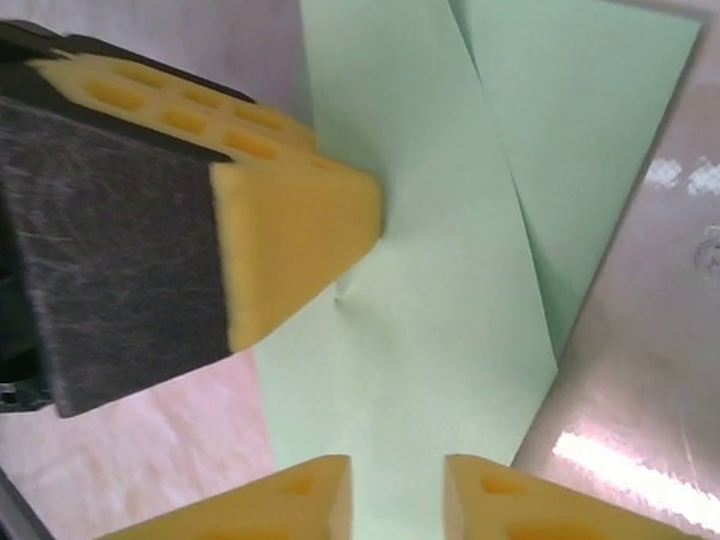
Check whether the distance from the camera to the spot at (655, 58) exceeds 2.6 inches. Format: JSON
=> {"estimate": true}
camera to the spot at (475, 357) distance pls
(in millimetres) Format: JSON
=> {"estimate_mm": 127}
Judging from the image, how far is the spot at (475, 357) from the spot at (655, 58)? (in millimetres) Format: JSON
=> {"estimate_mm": 66}
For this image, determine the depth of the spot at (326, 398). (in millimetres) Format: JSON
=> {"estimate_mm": 161}
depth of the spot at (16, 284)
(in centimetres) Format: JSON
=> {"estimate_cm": 9}
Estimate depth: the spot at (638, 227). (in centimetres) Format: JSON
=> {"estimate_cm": 10}
